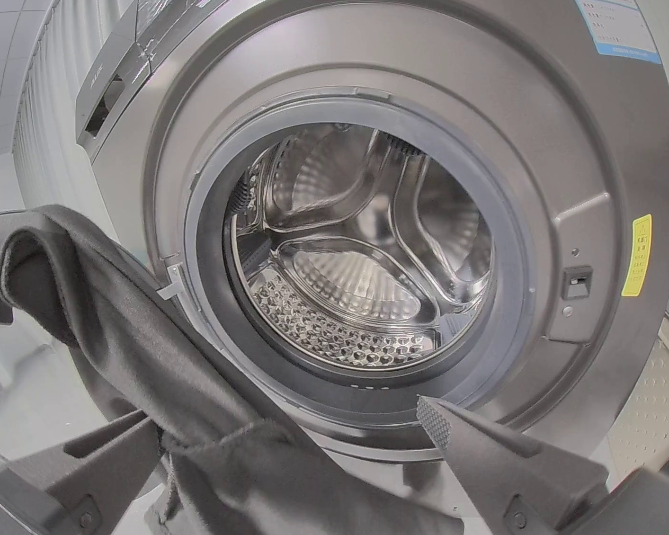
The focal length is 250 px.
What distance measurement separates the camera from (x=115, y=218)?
26.6cm

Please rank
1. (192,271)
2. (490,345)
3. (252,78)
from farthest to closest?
1. (192,271)
2. (490,345)
3. (252,78)

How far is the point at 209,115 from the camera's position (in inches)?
6.82

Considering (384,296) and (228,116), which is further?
(384,296)

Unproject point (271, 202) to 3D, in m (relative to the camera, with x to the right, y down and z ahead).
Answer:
(-0.141, -0.149, 0.537)

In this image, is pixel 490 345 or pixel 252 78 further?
pixel 490 345

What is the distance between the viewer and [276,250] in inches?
22.38

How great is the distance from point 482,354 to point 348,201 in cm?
35.6

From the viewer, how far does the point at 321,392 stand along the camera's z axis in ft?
0.985

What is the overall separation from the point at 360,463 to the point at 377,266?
1.164 feet

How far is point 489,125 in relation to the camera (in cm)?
12.4

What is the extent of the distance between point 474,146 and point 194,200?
22.8 cm

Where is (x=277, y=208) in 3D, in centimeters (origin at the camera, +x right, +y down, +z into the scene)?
(-12.6, -13.6, 53.8)

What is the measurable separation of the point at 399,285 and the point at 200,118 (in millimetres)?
449

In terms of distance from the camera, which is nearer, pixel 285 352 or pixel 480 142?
pixel 480 142

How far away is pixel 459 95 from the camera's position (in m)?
0.122

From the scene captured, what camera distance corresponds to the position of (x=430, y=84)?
0.410ft

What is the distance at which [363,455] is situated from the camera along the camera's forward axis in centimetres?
27.9

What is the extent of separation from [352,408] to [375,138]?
42.6 centimetres

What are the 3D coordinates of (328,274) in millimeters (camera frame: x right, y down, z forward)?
(-14, 16, 554)

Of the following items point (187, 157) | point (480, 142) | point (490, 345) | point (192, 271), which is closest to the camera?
point (480, 142)

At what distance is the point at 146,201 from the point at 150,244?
5.9cm

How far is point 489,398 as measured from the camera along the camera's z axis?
18.8 centimetres
